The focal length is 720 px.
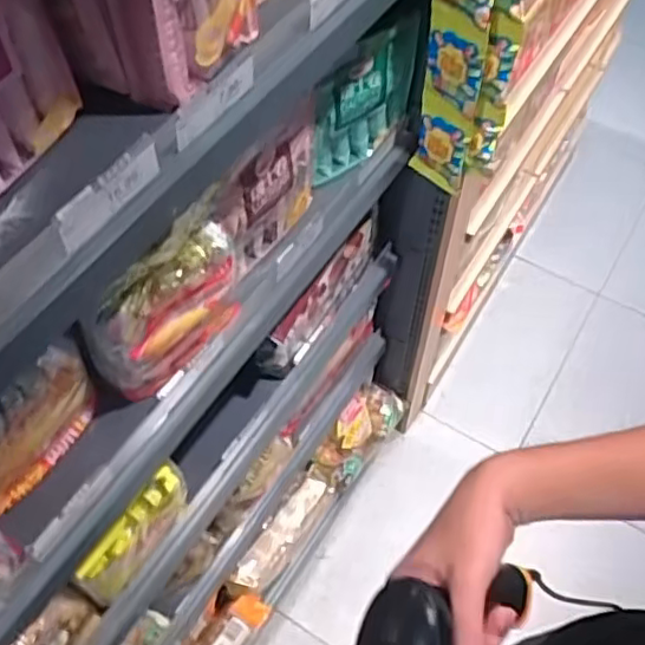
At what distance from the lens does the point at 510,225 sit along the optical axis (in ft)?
5.838

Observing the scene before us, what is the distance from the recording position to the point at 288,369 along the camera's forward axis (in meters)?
1.113

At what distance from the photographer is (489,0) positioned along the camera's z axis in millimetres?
811

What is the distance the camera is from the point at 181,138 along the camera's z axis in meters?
0.566

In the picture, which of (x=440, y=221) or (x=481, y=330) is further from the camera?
(x=481, y=330)

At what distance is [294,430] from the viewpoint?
1317mm

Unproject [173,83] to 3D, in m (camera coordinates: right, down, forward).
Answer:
(-0.119, -0.191, 0.577)

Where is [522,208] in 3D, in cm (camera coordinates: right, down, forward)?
(50.8, -28.9, 183.1)

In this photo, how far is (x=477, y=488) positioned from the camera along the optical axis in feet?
1.669

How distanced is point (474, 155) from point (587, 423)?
1313 millimetres

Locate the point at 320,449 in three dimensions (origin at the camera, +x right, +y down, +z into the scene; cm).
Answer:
(-0.3, 25.4, 145.4)

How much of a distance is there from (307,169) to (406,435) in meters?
1.044

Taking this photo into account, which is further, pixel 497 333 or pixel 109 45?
pixel 497 333

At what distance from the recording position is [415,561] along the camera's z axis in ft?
1.614

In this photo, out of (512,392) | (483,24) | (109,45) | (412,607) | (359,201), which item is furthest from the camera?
(512,392)

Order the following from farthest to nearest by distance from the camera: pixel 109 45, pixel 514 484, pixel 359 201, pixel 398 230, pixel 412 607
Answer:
pixel 398 230
pixel 359 201
pixel 109 45
pixel 514 484
pixel 412 607

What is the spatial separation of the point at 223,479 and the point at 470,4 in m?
0.691

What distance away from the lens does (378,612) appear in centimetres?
47.0

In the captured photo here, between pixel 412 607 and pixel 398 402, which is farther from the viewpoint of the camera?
pixel 398 402

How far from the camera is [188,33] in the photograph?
56.5 cm

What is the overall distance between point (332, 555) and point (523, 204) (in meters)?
0.972

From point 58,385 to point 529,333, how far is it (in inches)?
63.15

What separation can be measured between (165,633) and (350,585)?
58.6 centimetres
